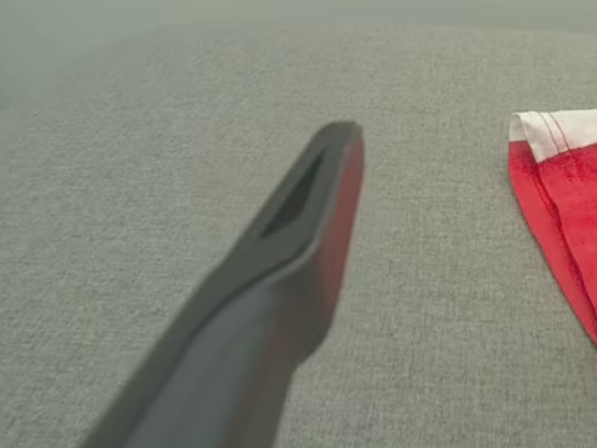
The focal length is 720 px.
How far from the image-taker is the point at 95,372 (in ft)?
0.92

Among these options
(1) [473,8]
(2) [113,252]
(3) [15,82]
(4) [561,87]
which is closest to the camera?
(2) [113,252]

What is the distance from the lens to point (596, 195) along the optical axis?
0.986 ft

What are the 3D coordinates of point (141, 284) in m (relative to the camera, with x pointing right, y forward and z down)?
(-0.060, 0.311, 0.022)

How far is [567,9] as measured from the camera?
0.73 meters

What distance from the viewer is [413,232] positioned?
1.009 feet

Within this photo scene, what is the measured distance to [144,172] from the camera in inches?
14.70

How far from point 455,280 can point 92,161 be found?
203 millimetres

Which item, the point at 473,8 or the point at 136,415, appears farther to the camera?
the point at 473,8

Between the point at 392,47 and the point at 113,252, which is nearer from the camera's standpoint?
the point at 113,252

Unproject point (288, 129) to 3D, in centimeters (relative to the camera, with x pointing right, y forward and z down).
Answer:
(-0.5, 38.3, -4.9)

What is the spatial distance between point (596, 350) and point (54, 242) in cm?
23.0

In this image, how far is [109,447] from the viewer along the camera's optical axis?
0.07 metres

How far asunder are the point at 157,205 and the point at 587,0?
57.1cm

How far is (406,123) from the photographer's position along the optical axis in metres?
0.37

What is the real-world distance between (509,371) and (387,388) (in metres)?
0.04

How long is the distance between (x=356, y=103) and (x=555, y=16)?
1.478 feet

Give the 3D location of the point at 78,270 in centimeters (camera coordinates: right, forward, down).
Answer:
(-8.7, 32.5, 1.7)

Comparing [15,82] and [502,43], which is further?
[15,82]

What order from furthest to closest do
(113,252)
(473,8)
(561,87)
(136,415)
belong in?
(473,8) → (561,87) → (113,252) → (136,415)

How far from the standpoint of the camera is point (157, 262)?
31.9 centimetres

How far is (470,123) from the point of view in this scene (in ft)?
1.20

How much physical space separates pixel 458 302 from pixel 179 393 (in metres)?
0.22
